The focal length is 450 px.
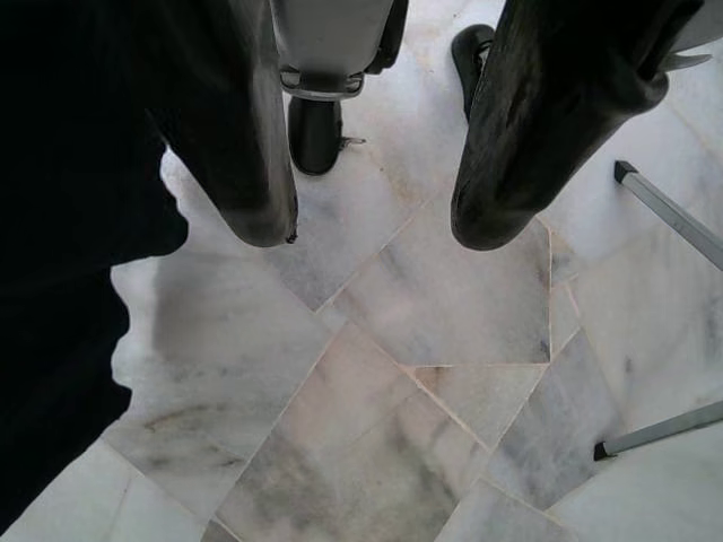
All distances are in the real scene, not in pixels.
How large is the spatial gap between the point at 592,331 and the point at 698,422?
0.619ft

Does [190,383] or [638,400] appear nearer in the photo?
[190,383]

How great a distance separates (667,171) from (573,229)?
18.7 centimetres

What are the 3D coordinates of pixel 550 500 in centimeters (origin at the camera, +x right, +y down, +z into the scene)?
(30.5, 36.5, 72.0)

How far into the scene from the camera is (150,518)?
0.608 meters

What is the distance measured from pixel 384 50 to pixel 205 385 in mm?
488

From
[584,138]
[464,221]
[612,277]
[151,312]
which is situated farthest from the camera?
[612,277]

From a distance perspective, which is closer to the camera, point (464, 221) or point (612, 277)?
point (464, 221)

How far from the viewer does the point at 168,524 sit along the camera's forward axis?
0.613 m

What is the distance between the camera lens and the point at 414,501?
0.680m

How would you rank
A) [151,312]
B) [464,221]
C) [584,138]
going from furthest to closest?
1. [151,312]
2. [464,221]
3. [584,138]

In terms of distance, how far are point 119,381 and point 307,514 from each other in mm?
328

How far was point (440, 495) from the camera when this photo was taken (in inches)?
27.03

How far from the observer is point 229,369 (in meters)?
0.618

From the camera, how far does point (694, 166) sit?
71.4 centimetres

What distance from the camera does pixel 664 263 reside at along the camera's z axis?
72.0 cm

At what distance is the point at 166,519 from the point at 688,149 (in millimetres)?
964

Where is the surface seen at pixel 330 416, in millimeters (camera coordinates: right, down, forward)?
(-47, 202, 648)

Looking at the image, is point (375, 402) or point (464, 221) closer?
point (464, 221)

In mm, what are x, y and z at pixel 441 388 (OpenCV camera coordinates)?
(118, 169, 673)

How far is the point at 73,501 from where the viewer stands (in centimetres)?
58.8

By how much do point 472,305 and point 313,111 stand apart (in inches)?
14.03

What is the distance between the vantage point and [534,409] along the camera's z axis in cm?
70.2
